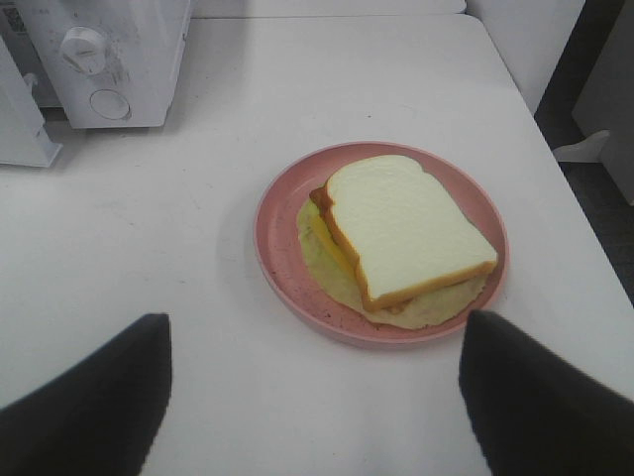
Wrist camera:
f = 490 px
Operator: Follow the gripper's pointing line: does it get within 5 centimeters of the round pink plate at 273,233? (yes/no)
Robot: No
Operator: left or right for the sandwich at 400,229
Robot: Right, as far as I can tell.
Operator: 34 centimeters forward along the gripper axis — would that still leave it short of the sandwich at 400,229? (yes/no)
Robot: No
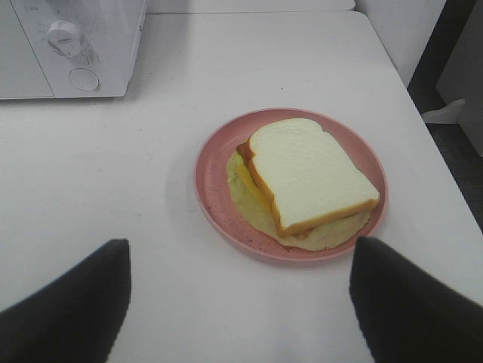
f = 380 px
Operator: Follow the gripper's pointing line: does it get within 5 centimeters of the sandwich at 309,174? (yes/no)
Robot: No
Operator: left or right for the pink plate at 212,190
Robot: Left, as far as I can tell.
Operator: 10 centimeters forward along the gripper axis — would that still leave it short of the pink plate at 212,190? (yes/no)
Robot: Yes
